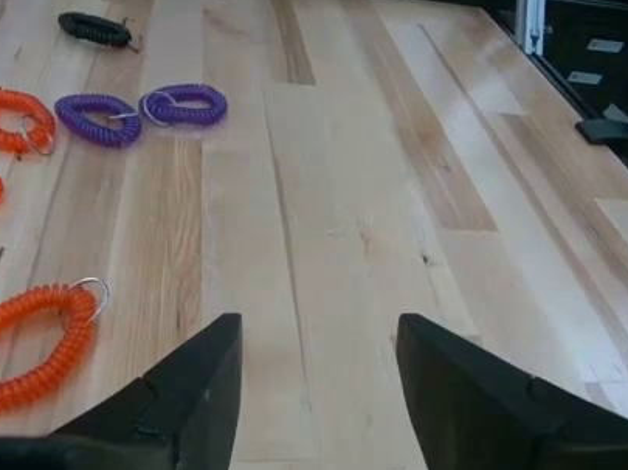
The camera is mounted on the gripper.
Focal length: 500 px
Does the black coiled plastic keychain come after or before the image centre in a left-to-right scan? -> before
If the robot kept only the left half of the image, would the black coiled plastic keychain still be visible? -> yes
Laying a cloth over one half of the frame, left or right, which half leaves the purple coil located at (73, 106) uncovered? -> right
